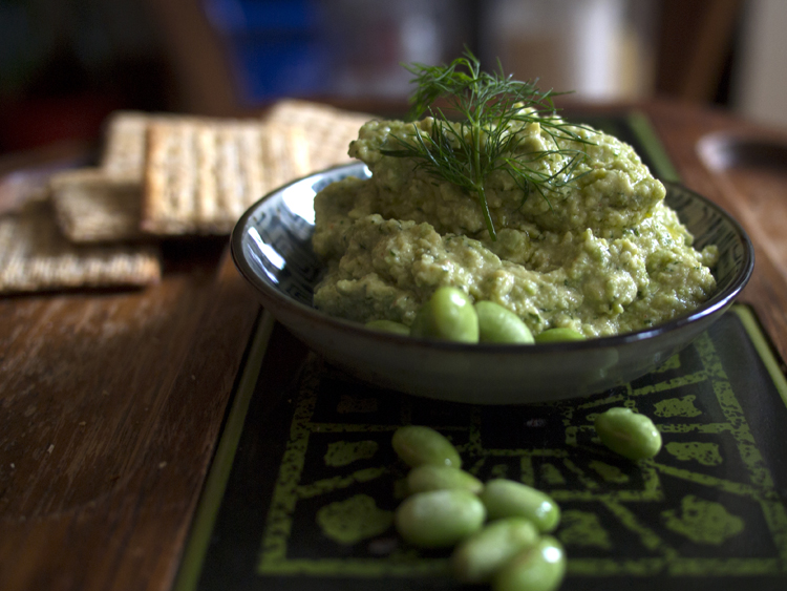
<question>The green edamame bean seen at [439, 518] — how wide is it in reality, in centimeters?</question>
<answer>1.1 cm</answer>
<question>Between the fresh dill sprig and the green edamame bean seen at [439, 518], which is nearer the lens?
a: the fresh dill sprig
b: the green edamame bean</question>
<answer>b</answer>
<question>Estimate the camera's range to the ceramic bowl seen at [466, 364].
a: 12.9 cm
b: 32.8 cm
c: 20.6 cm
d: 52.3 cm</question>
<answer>c</answer>
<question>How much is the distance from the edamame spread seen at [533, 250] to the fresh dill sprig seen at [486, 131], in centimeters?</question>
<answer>2.9 cm</answer>
